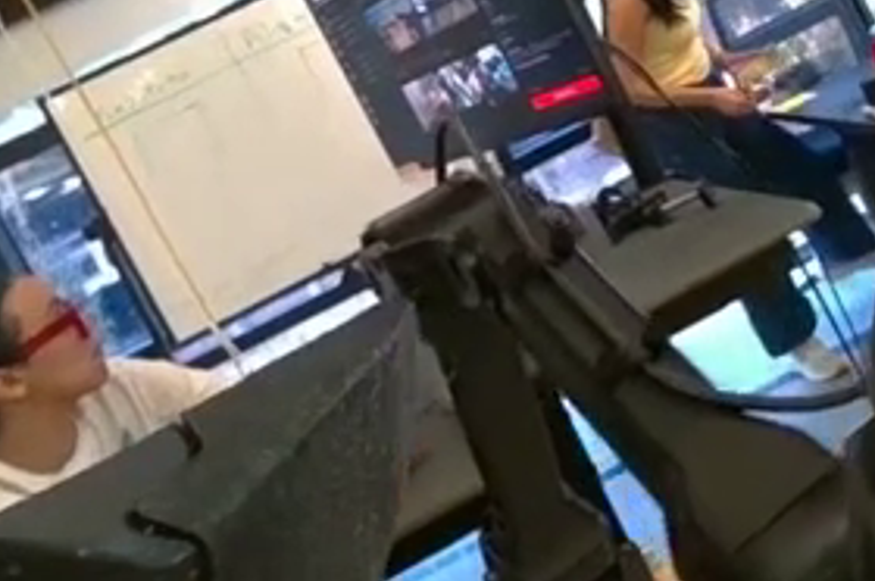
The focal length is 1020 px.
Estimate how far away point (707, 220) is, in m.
1.272
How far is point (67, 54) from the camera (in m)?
3.332
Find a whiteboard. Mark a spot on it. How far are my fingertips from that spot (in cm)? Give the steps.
Where the fingertips would meet: at (644, 324), depth: about 10.9 cm
Whiteboard: at (232, 151), depth: about 313.3 cm
Forward = object depth - fingertip depth = 313.3 - 10.9 = 302.4 cm
Right of the fingertips: about -97.7 cm
Down from the fingertips: about -1.8 cm
Total distance = sqrt(forward^2 + right^2 + down^2) = sqrt(302.4^2 + (-97.7)^2 + (-1.8)^2) = 317.8 cm
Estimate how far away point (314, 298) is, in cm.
316.2
